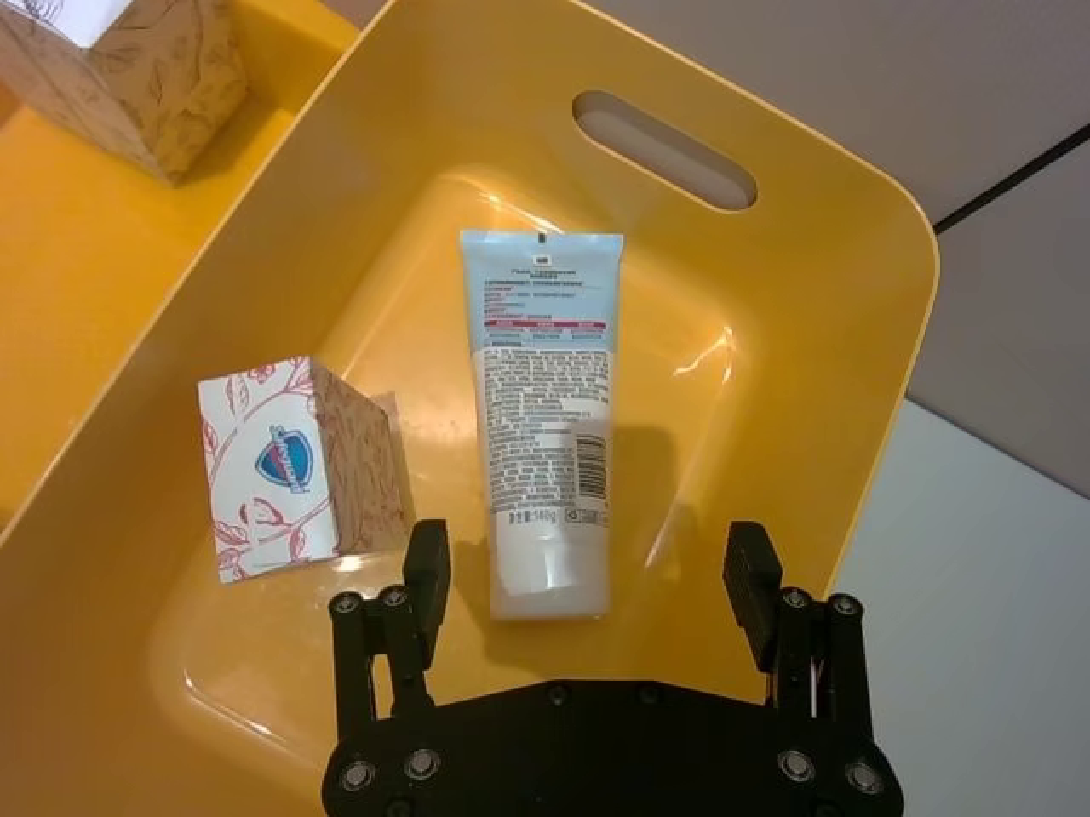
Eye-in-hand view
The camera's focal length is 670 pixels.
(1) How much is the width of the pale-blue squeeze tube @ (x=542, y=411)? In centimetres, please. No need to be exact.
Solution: About 5 centimetres
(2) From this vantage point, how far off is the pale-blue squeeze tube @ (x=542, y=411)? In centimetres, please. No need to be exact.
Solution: About 26 centimetres
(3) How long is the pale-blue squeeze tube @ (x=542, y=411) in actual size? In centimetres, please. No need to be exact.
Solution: About 15 centimetres
